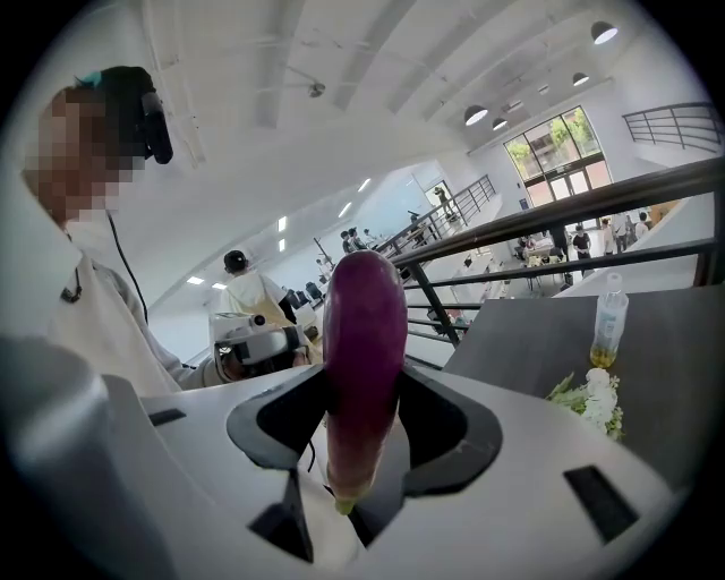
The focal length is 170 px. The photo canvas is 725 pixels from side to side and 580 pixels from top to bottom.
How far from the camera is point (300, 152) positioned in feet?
6.764

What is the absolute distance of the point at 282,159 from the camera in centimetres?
193.9

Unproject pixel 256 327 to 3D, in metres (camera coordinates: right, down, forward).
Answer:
(-0.167, 0.068, 0.241)

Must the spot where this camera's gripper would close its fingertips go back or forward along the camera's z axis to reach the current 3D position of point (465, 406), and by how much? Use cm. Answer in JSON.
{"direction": "back", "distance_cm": 5.1}

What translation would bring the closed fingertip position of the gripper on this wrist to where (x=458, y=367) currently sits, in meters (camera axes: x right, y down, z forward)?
(0.299, 0.200, 0.348)

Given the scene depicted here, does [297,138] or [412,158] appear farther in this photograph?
[412,158]

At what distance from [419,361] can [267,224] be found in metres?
2.283

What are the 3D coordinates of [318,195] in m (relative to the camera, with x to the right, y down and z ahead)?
(-0.622, -1.276, 2.235)

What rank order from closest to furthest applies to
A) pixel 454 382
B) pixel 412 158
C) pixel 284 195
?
pixel 454 382
pixel 284 195
pixel 412 158

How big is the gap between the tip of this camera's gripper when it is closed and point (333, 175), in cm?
287.2

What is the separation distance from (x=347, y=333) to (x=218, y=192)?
253.9 cm

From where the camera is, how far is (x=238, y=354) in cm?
18.9

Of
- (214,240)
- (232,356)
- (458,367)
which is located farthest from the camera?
(214,240)

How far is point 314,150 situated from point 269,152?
2.249 feet

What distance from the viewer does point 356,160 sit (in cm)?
254.2

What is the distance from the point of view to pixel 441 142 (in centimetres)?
376.4

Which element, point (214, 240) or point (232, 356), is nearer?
point (232, 356)

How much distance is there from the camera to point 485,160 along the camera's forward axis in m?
4.088

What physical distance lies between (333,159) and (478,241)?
2.676 meters

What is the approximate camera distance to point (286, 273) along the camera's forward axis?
602.1cm

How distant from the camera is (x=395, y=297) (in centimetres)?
9.6

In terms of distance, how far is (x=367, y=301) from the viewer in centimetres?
9.2

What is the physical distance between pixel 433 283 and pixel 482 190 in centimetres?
546.0

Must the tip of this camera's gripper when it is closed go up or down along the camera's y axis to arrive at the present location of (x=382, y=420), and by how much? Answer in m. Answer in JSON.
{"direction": "down", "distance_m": 0.037}

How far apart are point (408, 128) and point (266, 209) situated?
3800mm

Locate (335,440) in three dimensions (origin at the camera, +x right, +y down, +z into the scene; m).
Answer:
(-0.019, 0.112, 0.098)
